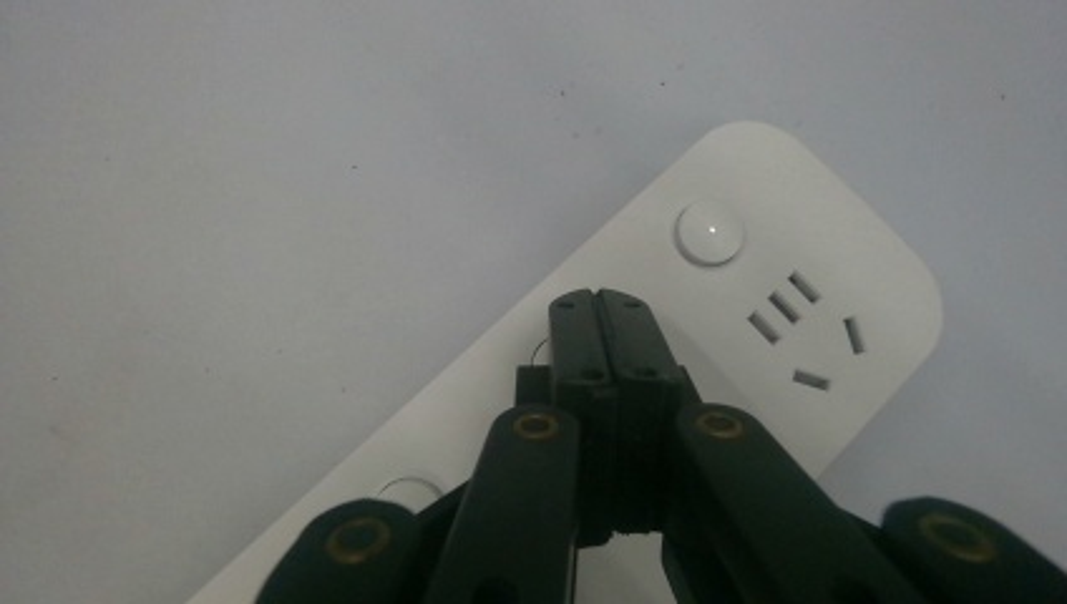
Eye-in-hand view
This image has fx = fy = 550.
Question: Is the breadth of the round white switch button at (708, 230) smaller than 1 inch? True or false?
Answer: True.

Question: Kindly provide the distance between the round white switch button at (708, 230) and the power strip at (786, 288). In inches, please.
Answer: Roughly 0.8 inches.

